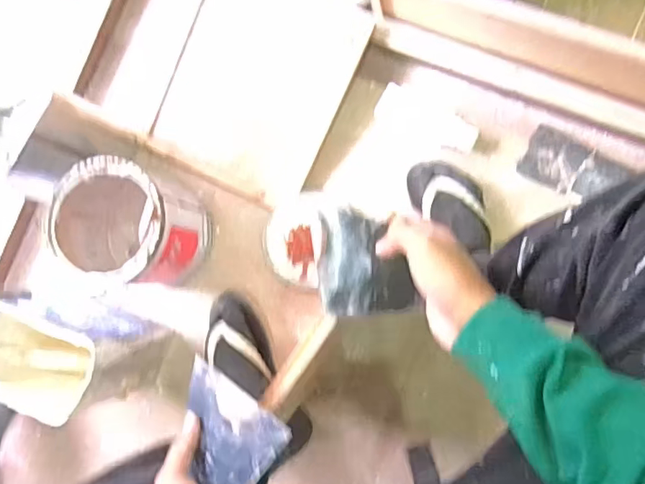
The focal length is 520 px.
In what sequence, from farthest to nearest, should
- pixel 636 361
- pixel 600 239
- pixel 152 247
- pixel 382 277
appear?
pixel 152 247 → pixel 382 277 → pixel 600 239 → pixel 636 361

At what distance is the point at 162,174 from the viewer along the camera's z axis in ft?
2.865

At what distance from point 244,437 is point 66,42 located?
1.272 m

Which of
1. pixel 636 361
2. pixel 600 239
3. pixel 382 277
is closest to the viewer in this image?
pixel 636 361

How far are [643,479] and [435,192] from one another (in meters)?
0.487

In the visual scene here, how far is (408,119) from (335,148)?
0.401 feet

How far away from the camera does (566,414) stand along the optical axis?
348 millimetres

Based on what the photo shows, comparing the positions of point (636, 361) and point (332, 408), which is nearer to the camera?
point (636, 361)

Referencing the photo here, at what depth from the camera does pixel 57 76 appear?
138.5cm

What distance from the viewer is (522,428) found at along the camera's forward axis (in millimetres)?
366

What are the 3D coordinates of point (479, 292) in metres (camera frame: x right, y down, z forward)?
(0.118, 0.038, 0.394)

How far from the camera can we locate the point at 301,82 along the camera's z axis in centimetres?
81.3

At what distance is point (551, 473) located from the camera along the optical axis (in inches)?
14.20

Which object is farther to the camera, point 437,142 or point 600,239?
point 437,142

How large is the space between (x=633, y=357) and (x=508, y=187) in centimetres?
46.5

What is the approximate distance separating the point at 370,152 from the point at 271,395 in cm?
45.3

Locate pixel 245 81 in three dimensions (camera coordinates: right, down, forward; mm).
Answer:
(-121, -252, 827)

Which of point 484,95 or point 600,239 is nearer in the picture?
point 600,239

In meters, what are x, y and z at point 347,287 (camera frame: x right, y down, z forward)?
(0.023, 0.042, 0.484)

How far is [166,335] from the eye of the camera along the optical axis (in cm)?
81.6

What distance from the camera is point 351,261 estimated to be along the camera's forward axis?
18.62 inches

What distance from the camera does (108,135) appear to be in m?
0.820

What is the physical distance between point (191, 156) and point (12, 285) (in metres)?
0.364
